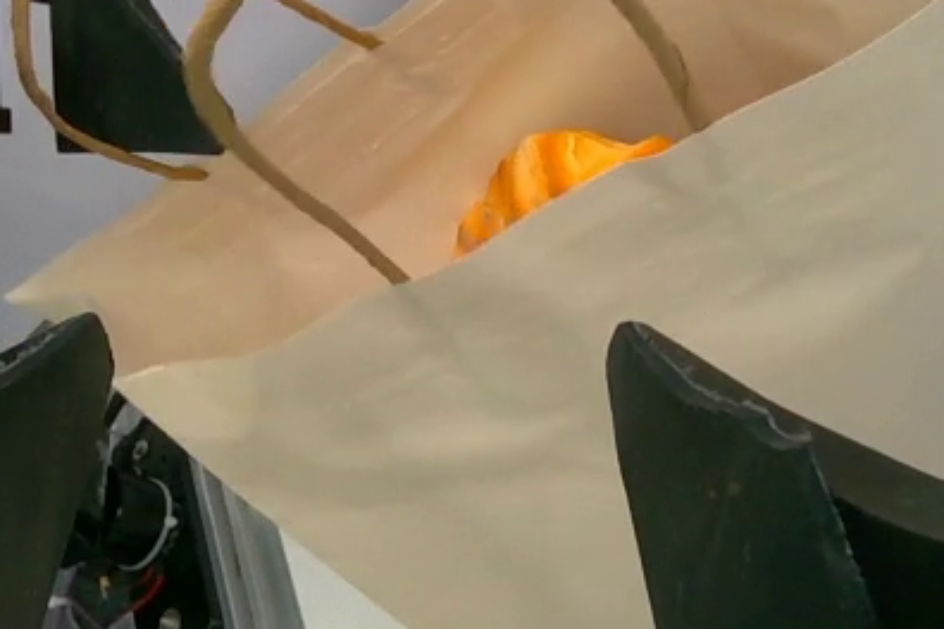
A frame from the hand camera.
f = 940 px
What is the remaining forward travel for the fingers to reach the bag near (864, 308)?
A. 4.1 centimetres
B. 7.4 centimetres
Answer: B
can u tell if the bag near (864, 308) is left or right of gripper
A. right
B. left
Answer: A
